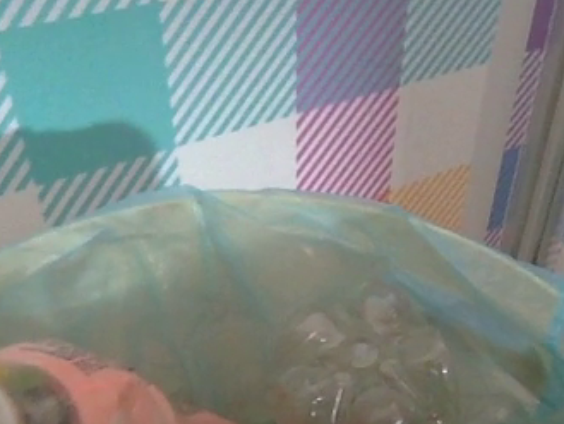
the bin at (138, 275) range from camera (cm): 29.4
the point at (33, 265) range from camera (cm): 26.5
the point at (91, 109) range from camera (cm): 38.7
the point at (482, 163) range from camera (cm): 59.5
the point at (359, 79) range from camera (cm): 47.8
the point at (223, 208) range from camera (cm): 29.0
